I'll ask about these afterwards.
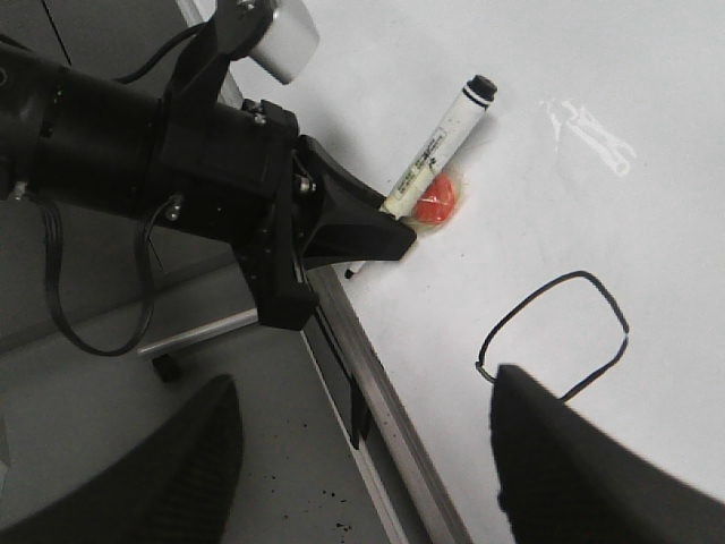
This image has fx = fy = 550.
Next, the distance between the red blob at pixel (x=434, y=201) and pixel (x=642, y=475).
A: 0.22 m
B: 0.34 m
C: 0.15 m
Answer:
A: 0.22 m
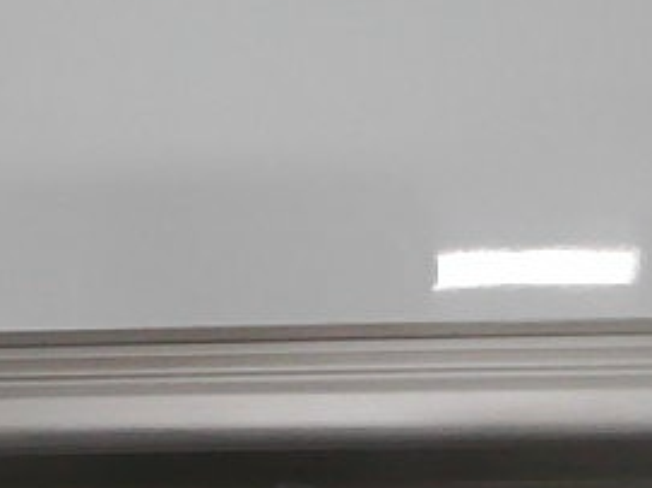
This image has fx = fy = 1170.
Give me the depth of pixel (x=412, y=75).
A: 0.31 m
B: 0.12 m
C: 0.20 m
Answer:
C: 0.20 m
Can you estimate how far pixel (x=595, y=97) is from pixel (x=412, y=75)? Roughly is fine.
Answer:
0.03 m
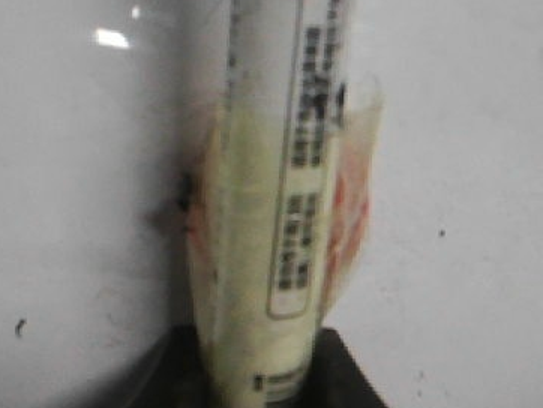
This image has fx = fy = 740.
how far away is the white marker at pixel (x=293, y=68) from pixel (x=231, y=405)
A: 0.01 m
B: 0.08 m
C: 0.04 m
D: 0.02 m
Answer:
C: 0.04 m
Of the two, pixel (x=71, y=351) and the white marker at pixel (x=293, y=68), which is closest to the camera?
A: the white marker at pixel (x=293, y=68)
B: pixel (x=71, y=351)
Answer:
A: the white marker at pixel (x=293, y=68)
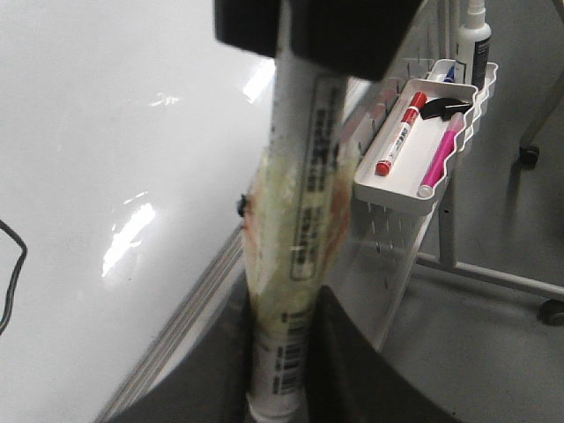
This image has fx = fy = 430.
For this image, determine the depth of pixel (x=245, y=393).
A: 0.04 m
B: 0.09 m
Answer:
B: 0.09 m
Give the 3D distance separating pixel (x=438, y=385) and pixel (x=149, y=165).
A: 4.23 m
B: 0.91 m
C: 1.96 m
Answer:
B: 0.91 m
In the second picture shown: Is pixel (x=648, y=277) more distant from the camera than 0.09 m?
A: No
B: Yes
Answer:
B: Yes
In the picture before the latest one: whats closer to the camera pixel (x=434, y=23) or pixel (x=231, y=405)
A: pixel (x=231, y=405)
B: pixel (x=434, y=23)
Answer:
A: pixel (x=231, y=405)
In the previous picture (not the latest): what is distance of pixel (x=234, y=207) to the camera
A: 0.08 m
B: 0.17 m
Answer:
A: 0.08 m
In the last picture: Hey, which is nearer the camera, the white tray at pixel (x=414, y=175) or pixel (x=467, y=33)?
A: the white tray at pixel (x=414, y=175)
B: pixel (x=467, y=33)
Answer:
A: the white tray at pixel (x=414, y=175)
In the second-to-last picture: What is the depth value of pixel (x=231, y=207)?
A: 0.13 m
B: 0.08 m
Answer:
B: 0.08 m
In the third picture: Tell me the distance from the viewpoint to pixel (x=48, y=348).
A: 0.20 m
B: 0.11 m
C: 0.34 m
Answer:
B: 0.11 m
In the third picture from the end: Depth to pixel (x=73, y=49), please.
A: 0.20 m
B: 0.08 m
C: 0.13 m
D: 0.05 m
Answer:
A: 0.20 m
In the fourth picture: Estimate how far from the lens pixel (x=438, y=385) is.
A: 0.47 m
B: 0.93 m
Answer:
B: 0.93 m
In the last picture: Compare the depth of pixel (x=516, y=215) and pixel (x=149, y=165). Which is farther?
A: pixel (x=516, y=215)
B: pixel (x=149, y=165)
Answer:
A: pixel (x=516, y=215)
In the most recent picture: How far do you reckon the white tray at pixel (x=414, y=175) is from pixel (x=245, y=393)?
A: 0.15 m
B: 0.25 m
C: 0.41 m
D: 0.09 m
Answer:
C: 0.41 m
